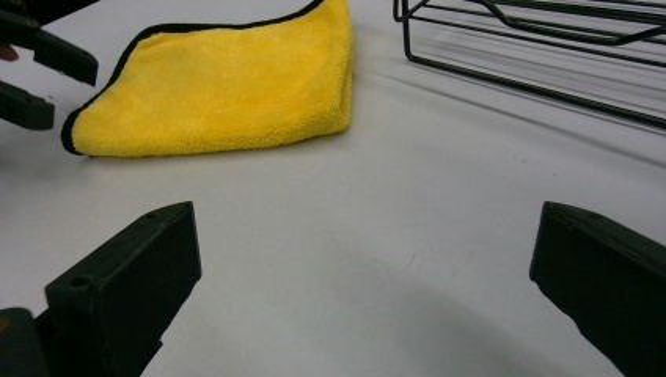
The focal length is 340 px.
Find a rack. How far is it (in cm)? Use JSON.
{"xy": [596, 35], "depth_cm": 23.3}
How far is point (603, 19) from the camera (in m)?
0.24
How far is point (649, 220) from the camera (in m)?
0.14
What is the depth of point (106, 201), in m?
0.22
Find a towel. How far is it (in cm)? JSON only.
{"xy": [219, 88], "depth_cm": 24.9}
